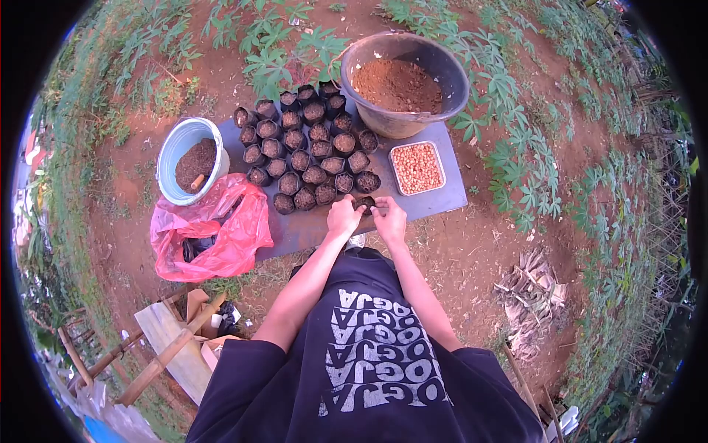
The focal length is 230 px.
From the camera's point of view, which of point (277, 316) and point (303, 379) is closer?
point (303, 379)

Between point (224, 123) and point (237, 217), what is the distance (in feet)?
4.040

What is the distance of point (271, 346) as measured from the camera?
0.882 feet

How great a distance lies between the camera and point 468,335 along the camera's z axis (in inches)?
65.66

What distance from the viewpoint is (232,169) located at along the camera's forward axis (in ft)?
2.168

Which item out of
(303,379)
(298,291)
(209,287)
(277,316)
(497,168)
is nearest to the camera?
(303,379)

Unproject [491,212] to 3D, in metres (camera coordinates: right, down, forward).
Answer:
(1.003, -0.111, 1.512)

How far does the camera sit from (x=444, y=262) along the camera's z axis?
153.9 centimetres

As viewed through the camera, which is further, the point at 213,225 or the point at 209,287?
the point at 209,287

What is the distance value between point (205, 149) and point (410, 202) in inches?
27.82

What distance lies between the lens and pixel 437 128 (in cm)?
68.6

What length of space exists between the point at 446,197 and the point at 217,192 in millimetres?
713

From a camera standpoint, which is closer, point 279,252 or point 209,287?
point 279,252

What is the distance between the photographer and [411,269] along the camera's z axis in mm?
483

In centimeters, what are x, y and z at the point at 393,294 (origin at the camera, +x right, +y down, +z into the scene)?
(7.1, 13.8, 45.4)

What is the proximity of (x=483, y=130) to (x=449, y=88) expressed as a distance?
1.235m

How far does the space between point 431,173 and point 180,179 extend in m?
0.810

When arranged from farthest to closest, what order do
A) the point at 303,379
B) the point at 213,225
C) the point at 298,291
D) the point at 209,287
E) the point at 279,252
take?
the point at 209,287 → the point at 279,252 → the point at 213,225 → the point at 298,291 → the point at 303,379

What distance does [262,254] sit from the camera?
69.2 cm

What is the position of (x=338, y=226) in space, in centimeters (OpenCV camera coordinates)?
(-4.7, -0.2, 52.3)

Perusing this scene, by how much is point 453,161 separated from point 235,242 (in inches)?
29.40

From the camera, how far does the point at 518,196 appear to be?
4.922 feet

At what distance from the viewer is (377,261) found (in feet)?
1.831
